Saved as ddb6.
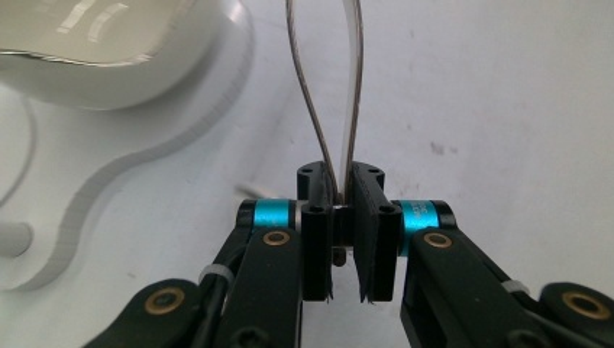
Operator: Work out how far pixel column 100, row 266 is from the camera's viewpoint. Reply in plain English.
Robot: Somewhere near 0.192 m.
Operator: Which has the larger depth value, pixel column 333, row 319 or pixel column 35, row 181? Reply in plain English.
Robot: Pixel column 35, row 181 is the more distant one.
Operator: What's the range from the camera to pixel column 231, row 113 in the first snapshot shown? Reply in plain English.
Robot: The camera is 0.212 m from pixel column 231, row 113 in the first snapshot shown.
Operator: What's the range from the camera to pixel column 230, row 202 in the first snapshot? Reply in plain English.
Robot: Its depth is about 0.195 m.
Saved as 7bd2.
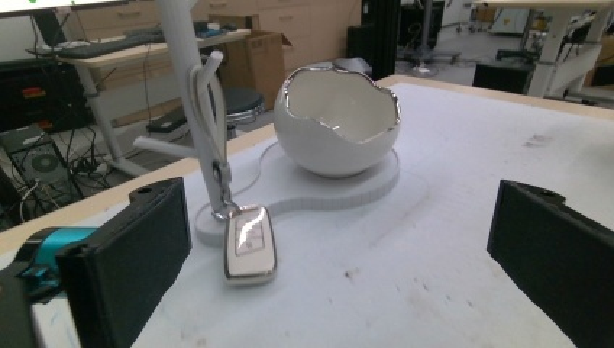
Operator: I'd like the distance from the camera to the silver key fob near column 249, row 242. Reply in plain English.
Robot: About 0.261 m.
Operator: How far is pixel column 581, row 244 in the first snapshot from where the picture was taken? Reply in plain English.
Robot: 0.169 m or so.
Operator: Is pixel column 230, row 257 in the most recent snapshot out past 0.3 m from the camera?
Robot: No
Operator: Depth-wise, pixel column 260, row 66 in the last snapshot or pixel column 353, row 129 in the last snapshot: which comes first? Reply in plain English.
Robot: Pixel column 353, row 129 in the last snapshot.
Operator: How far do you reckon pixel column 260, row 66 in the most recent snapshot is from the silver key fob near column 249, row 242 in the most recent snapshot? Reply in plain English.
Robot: It's about 2.071 m.
